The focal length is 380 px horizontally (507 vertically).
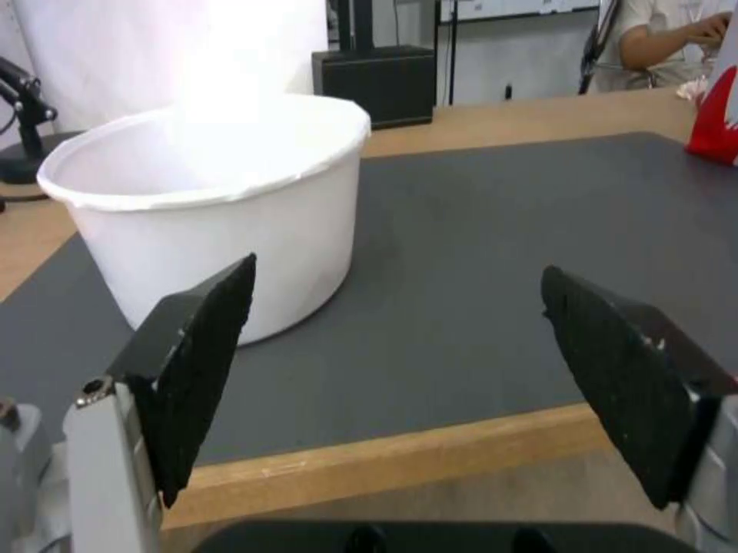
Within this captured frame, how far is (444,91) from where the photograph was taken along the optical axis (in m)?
2.838

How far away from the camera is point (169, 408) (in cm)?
7.9

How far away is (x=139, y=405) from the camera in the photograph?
76 millimetres

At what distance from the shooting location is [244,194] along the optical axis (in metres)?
0.191

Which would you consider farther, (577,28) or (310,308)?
(577,28)

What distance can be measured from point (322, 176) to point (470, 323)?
12.9 cm

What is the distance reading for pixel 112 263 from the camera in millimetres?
217

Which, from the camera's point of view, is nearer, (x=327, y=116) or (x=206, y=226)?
(x=206, y=226)

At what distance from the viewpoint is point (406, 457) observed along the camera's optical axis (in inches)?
7.96

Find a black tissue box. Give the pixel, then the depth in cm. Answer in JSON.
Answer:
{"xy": [377, 81], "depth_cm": 61.0}

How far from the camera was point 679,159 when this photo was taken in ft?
1.596

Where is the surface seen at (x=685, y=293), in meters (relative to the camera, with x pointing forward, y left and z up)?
(0.282, -0.245, -0.007)

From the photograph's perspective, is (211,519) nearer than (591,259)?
Yes

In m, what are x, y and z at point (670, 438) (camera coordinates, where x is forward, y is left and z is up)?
(0.077, -0.064, -0.025)

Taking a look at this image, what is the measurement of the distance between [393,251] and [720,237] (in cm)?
30.1

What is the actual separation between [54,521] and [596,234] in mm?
397

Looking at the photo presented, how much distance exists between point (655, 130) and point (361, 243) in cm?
54.5

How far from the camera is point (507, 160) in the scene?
0.500m
